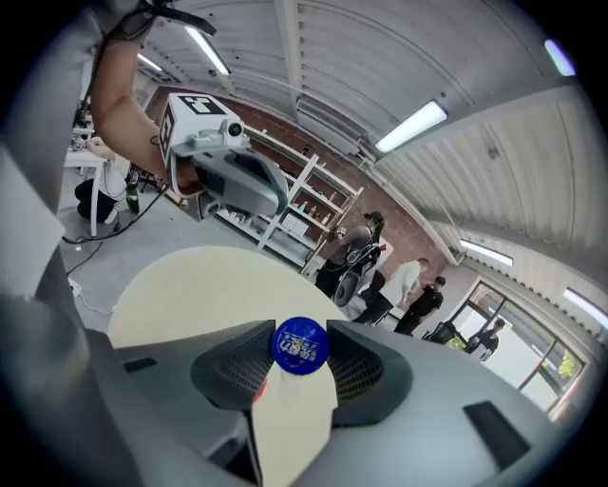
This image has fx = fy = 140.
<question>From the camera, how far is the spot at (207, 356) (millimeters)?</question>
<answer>47 mm</answer>
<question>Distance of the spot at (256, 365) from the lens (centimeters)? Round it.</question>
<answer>8 cm</answer>
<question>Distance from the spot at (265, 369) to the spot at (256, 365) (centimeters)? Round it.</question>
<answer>2 cm</answer>
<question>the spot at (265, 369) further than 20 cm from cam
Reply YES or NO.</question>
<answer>NO</answer>
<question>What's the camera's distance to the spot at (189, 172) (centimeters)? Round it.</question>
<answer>11 cm</answer>
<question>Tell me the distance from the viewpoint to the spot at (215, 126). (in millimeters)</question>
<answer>119 mm</answer>
